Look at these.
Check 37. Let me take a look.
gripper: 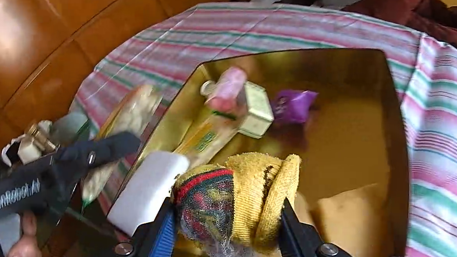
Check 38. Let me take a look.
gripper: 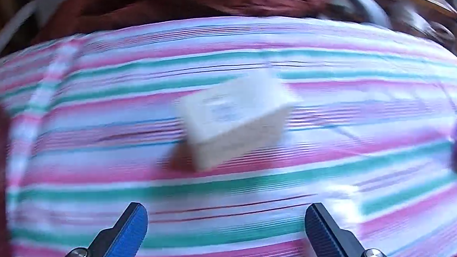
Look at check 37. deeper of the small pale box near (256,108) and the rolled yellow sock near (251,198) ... the small pale box
